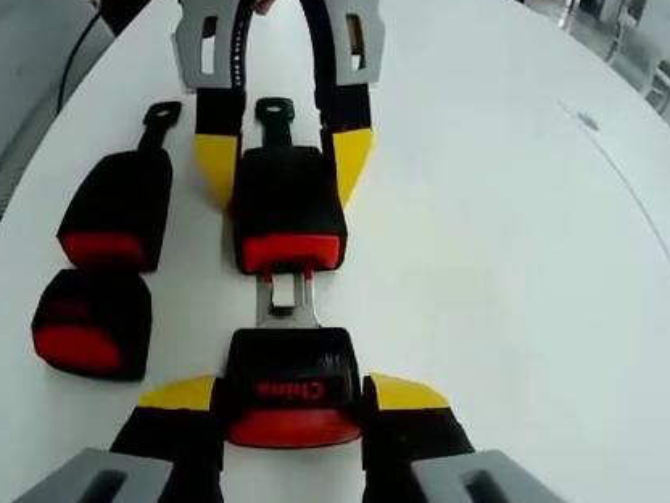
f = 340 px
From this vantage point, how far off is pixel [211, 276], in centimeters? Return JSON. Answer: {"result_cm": 16.6}
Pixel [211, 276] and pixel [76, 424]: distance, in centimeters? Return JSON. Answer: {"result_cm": 10.3}
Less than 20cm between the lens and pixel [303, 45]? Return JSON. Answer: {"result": false}
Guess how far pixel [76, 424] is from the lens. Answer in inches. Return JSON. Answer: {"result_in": 4.2}
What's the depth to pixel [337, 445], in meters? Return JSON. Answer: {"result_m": 0.129}
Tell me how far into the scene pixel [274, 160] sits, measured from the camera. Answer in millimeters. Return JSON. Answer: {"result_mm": 178}
